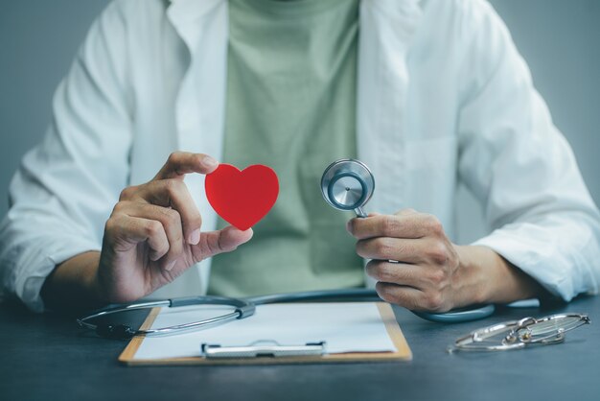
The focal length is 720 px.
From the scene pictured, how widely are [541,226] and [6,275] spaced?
3.27ft

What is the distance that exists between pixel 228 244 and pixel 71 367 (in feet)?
1.12

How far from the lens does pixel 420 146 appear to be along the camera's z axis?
5.54ft

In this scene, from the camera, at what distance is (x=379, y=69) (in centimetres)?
163

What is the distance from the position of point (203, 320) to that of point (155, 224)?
15cm

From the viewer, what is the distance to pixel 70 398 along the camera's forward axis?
699mm

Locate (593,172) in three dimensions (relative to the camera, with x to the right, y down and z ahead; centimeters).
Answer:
(92, -9, 225)

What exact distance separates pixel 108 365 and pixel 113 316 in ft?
0.95

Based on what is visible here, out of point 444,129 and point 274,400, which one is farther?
point 444,129

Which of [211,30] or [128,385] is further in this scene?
[211,30]

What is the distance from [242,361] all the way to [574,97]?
5.82 ft

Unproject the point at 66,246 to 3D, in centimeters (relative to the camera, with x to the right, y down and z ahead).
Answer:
(-43, 8, 132)

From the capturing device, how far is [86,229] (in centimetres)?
154

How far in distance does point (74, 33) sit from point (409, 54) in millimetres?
1145

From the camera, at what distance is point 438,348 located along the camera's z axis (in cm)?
87

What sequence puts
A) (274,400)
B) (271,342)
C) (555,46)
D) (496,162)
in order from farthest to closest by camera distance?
1. (555,46)
2. (496,162)
3. (271,342)
4. (274,400)

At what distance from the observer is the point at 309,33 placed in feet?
5.54

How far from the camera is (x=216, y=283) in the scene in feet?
5.46

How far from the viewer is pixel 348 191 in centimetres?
93

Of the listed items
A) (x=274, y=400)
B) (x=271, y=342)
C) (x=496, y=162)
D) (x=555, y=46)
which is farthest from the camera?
(x=555, y=46)

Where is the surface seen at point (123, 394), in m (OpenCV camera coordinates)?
(-0.17, 0.19, 0.71)

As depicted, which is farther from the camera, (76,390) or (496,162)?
(496,162)

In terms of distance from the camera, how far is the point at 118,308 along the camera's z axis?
1.03 m
